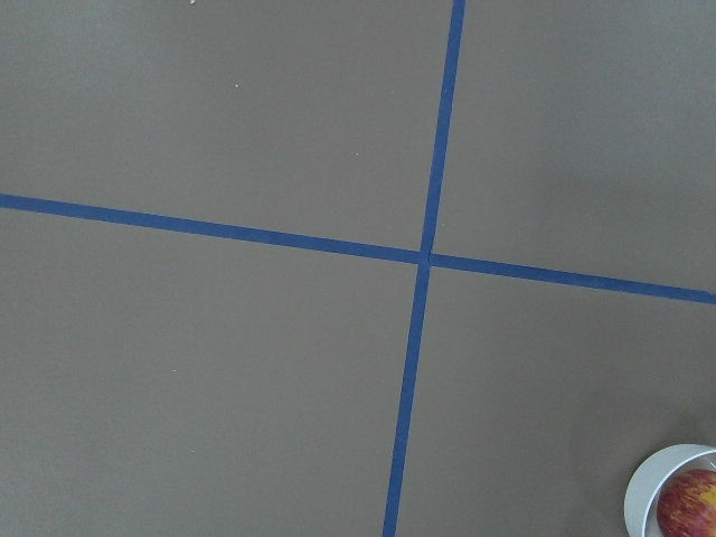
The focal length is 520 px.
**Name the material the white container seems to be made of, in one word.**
Plastic

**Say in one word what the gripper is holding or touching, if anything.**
Nothing

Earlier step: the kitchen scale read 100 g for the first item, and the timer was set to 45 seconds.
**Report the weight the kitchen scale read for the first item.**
The kitchen scale read 100 g for the first item.

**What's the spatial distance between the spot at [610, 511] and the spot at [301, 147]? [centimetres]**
37.7

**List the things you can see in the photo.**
White bowl, red and yellow fruit, grey surface, blue lines

